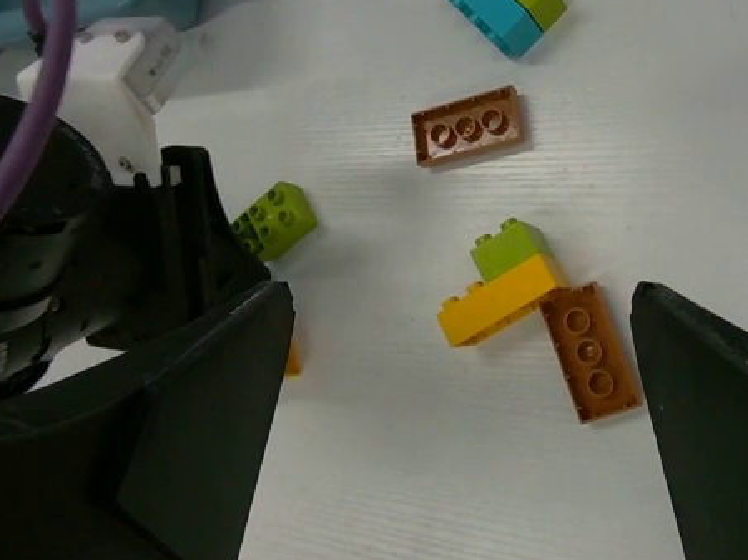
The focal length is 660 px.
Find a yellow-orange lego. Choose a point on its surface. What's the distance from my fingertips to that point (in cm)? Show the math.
Where the fingertips would meet: pixel (458, 297), depth ≈ 14.9 cm
Yellow-orange lego: pixel (491, 306), depth ≈ 32.5 cm
Forward = object depth - fingertip depth = 32.5 - 14.9 = 17.6 cm
Right of the fingertips ≈ 1.6 cm
Down from the fingertips ≈ 2.9 cm
Distance = √(forward² + right² + down²) = √(17.6² + 1.6² + 2.9²) = 17.9 cm
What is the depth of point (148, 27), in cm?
28.4
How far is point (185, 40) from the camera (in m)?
0.483
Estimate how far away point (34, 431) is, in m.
0.068
